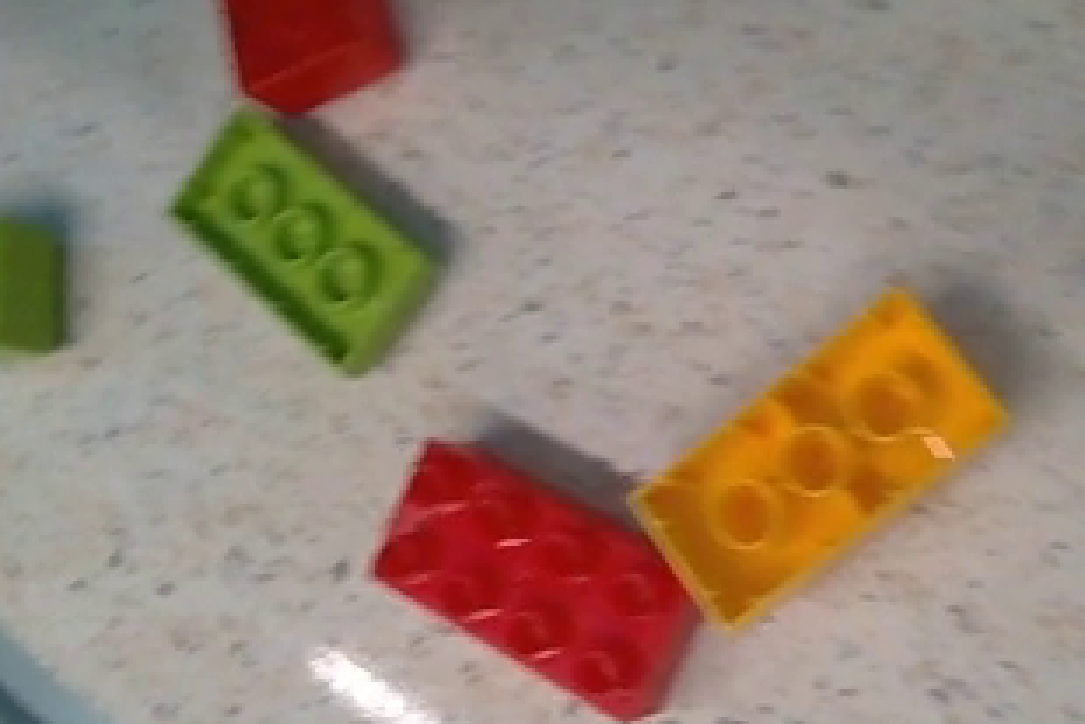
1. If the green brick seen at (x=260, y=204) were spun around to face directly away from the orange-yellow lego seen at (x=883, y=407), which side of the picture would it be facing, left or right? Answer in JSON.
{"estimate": "left"}
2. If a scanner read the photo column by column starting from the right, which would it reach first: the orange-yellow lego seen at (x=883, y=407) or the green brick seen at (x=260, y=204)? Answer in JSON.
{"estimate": "the orange-yellow lego"}
